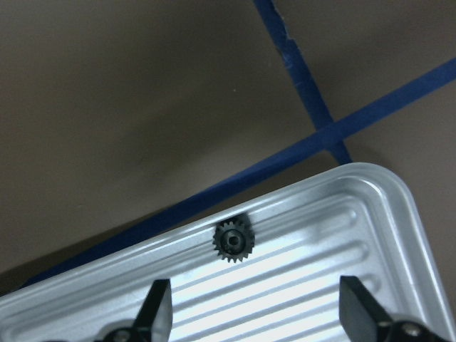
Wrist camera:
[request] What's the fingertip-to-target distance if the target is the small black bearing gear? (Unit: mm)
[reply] About 26 millimetres
